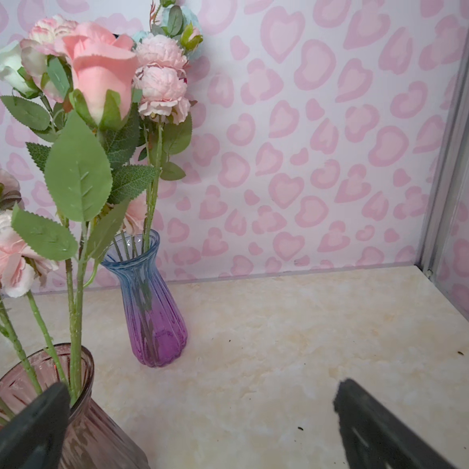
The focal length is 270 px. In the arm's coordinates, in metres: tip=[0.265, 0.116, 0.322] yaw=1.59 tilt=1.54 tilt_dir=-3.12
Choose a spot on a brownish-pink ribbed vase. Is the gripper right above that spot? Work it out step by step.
Brownish-pink ribbed vase: pixel (84, 434)
Where the gripper would land: below the image
Offset right in the image: about -0.136 m
Offset up in the image: about 0.083 m
Image right, in the arm's axes = (cos(yaw), sin(yaw)) = (cos(1.59), sin(1.59)) = (-0.019, 1.000)
Image up, in the arm's axes = (-sin(yaw), cos(yaw)) = (-1.000, -0.019)
Move = offset right * image right + offset up * image up = -0.136 * (-0.019, 1.000) + 0.083 * (-1.000, -0.019) = (-0.080, -0.138) m
Target = tip + move = (0.265, 0.116) + (-0.080, -0.138) = (0.185, -0.022) m
Length of the move = sqrt((-0.080)^2 + (-0.138)^2) = 0.160 m
Lined up (within 0.02 m)? 0.160 >= 0.02, so no
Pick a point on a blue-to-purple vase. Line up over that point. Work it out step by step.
Blue-to-purple vase: pixel (151, 308)
Where the gripper would land: below the image
Offset right in the image: about -0.117 m
Offset up in the image: about 0.284 m
Image right, in the arm's axes = (cos(yaw), sin(yaw)) = (cos(1.59), sin(1.59)) = (-0.019, 1.000)
Image up, in the arm's axes = (-sin(yaw), cos(yaw)) = (-1.000, -0.019)
Move = offset right * image right + offset up * image up = -0.117 * (-0.019, 1.000) + 0.284 * (-1.000, -0.019) = (-0.282, -0.122) m
Target = tip + move = (0.265, 0.116) + (-0.282, -0.122) = (-0.017, -0.006) m
Length of the move = sqrt((-0.282)^2 + (-0.122)^2) = 0.307 m
Lined up to begin with (within 0.02 m)? 0.307 >= 0.02, so no
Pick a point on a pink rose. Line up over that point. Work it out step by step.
Pink rose: pixel (101, 70)
Where the gripper would land: below the image
Offset right in the image: about -0.041 m
Offset up in the image: about 0.142 m
Image right, in the arm's axes = (cos(yaw), sin(yaw)) = (cos(1.59), sin(1.59)) = (-0.019, 1.000)
Image up, in the arm's axes = (-sin(yaw), cos(yaw)) = (-1.000, -0.019)
Move = offset right * image right + offset up * image up = -0.041 * (-0.019, 1.000) + 0.142 * (-1.000, -0.019) = (-0.141, -0.044) m
Target = tip + move = (0.265, 0.116) + (-0.141, -0.044) = (0.124, 0.072) m
Length of the move = sqrt((-0.141)^2 + (-0.044)^2) = 0.148 m
Lined up to begin with (within 0.02 m)? 0.148 >= 0.02, so no
